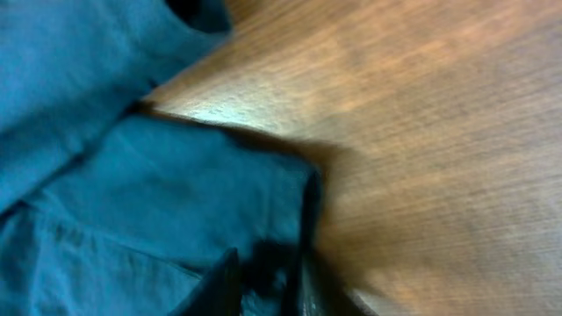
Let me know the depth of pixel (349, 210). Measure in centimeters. Around 8.9 cm.
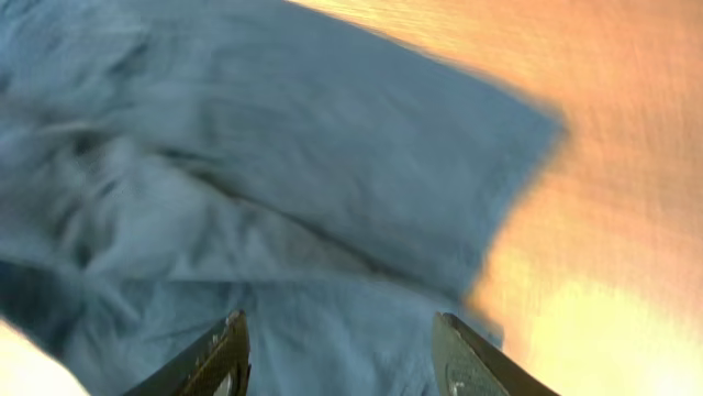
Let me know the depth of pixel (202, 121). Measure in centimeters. Around 26.2 cm.
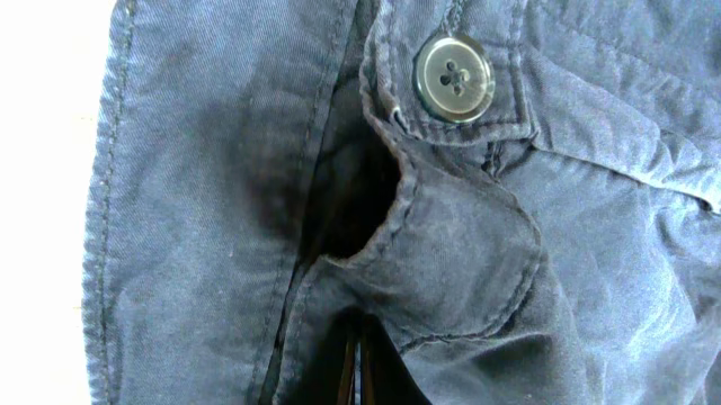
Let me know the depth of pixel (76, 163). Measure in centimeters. Around 6.5 cm.
